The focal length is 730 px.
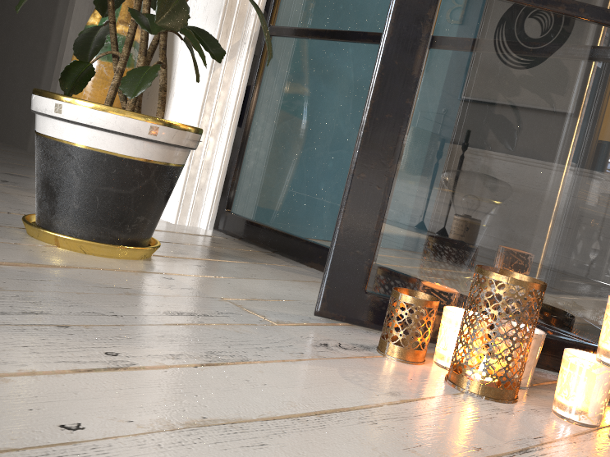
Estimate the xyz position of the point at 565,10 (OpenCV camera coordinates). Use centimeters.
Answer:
(46, -39, 128)

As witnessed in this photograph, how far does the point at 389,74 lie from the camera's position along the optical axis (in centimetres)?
129

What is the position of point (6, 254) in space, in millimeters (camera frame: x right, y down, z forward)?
(-520, 46, 1272)

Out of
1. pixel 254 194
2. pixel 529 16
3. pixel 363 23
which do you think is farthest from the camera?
pixel 254 194

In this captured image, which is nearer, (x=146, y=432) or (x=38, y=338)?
(x=146, y=432)

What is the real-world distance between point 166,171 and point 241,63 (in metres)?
0.82

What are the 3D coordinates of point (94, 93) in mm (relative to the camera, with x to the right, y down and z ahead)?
(-598, -382, 2051)

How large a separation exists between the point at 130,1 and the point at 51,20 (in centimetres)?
157

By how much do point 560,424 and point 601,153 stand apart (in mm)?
522

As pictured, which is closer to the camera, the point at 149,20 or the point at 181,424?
the point at 181,424

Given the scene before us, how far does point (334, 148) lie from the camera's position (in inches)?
77.5

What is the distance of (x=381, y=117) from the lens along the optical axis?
129cm

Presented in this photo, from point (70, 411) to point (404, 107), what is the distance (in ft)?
2.68

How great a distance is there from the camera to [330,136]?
1.98m

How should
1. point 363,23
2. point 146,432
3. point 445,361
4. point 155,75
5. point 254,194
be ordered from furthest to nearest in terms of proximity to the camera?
1. point 254,194
2. point 363,23
3. point 155,75
4. point 445,361
5. point 146,432

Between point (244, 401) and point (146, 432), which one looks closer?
point (146, 432)

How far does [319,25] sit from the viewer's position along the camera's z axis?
80.9 inches

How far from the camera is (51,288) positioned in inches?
45.0

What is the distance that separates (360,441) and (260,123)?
1.50 meters

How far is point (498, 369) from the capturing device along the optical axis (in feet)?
3.94

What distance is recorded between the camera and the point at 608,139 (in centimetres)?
131

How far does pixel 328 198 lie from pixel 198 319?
2.88ft

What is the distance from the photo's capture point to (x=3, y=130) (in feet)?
12.1
